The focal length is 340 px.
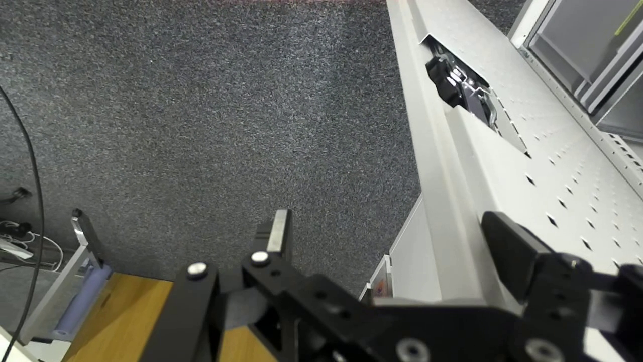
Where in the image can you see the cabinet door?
[512,186]

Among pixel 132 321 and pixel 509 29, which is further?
pixel 132 321

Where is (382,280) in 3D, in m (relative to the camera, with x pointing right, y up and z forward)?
(0.419, -0.640, 2.194)

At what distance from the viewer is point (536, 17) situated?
3.804ft

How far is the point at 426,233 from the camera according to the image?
5.394ft

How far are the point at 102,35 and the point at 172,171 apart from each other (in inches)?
28.90

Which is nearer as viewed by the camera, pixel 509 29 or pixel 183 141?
pixel 509 29

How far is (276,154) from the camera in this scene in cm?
172.5

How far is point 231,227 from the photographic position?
2179mm

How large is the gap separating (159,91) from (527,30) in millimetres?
1476

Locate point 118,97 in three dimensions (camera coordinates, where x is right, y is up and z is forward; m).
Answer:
(-0.912, 0.380, 1.583)

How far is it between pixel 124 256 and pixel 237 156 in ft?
4.771

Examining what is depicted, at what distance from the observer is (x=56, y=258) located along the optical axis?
2584mm

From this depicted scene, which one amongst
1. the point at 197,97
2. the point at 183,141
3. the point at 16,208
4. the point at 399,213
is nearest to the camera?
the point at 197,97

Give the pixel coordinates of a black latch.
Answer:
[446,81]

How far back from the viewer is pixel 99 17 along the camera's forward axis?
1335mm

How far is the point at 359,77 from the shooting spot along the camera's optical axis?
4.595 ft

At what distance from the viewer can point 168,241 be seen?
2356mm

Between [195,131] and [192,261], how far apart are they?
1205mm
